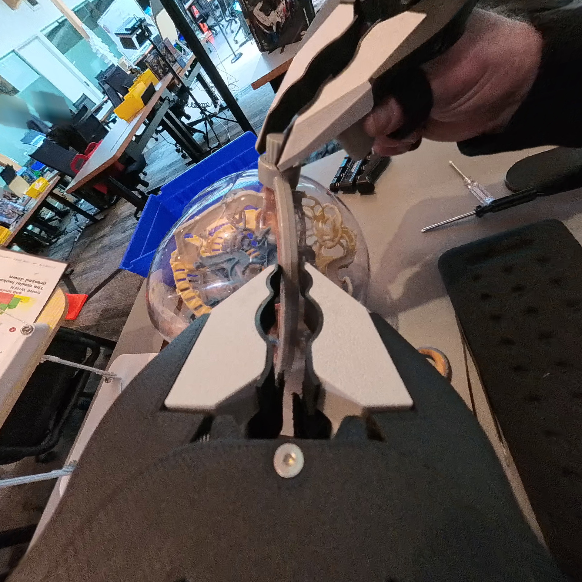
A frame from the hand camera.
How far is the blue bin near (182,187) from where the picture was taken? ~537 millimetres
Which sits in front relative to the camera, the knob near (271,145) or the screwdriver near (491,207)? the knob
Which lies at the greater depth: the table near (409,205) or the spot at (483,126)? the table near (409,205)
